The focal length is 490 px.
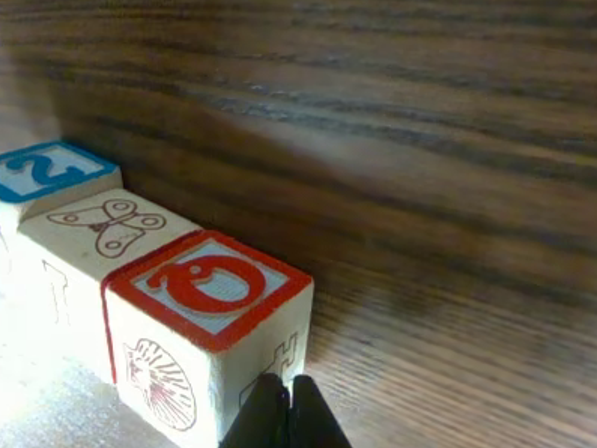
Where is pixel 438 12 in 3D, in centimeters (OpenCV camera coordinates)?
(2.0, -3.1, 7.1)

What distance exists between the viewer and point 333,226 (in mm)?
96

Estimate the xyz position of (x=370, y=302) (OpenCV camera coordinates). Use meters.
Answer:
(0.014, 0.016, 0.097)

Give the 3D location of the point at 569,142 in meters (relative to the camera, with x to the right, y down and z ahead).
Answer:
(0.037, -0.011, 0.068)

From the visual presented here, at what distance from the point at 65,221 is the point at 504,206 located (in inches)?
3.55

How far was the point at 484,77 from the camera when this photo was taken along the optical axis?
71mm

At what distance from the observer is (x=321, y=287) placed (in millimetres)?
104

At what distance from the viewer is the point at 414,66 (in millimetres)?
76

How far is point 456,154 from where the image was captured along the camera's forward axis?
0.077 m

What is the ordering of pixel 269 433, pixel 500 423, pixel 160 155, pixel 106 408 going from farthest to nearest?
pixel 106 408 → pixel 160 155 → pixel 500 423 → pixel 269 433

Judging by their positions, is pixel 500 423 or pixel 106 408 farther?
pixel 106 408

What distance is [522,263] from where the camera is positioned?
0.255 feet

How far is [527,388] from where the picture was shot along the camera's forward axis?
85 millimetres

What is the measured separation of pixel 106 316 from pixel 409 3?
0.253ft

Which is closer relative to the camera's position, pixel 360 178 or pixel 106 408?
pixel 360 178

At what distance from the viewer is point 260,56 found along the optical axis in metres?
0.090

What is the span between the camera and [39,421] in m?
0.247

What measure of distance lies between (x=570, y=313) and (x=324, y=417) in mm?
41

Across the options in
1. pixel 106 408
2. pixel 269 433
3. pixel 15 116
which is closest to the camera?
pixel 269 433

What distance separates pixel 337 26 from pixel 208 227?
5.7 cm

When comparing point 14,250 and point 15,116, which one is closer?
point 14,250

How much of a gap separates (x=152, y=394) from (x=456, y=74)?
0.258 ft

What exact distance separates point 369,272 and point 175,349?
0.039 meters
